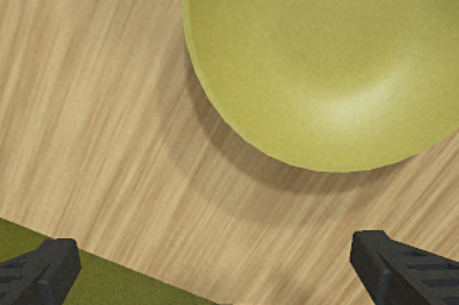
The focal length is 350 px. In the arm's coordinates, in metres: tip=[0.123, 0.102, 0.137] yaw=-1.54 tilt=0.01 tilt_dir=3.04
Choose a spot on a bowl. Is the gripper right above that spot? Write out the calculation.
Bowl: at (360, 23)
Going straight down, the gripper lands at: (214, 139)
Gap right in the image ~ 0.074 m
Gap up in the image ~ 0.060 m
Image right, in the arm's axes = (cos(yaw), sin(yaw)) = (cos(-1.54), sin(-1.54)) = (0.031, -1.000)
Image up, in the arm's axes = (-sin(yaw), cos(yaw)) = (1.000, 0.031)
Move = gap right * image right + gap up * image up = 0.074 * (0.031, -1.000) + 0.060 * (1.000, 0.031) = (0.062, -0.072) m
Target = tip + move = (0.123, 0.102) + (0.062, -0.072) = (0.185, 0.030) m
Distance to move = sqrt(0.062**2 + (-0.072)**2) = 0.095 m
Lined up (within 0.02 m)? 0.095 >= 0.02, so no
